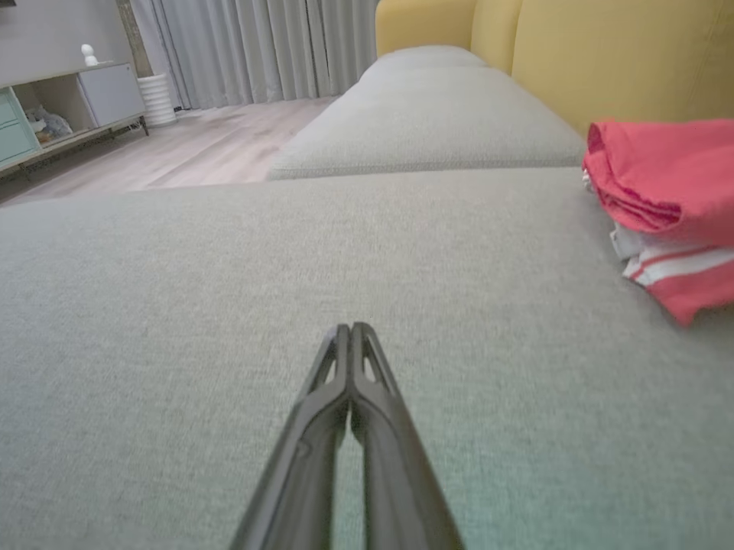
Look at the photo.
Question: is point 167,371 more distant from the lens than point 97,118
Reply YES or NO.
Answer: NO

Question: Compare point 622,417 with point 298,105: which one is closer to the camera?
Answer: point 622,417

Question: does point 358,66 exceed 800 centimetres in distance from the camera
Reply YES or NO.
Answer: NO

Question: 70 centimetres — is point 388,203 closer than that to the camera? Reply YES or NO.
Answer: YES

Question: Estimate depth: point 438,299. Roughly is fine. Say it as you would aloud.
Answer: twenty-two centimetres

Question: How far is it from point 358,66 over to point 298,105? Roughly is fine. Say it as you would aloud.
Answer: sixty-six centimetres

